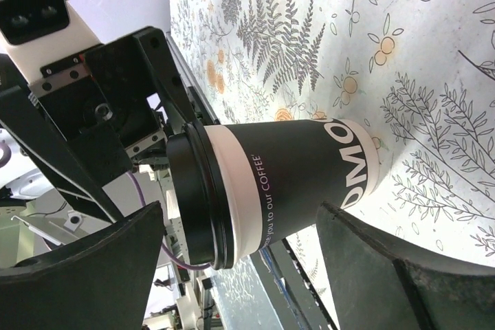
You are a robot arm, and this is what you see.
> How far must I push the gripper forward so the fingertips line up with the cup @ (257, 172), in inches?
0.5
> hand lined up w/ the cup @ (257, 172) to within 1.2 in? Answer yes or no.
Yes.
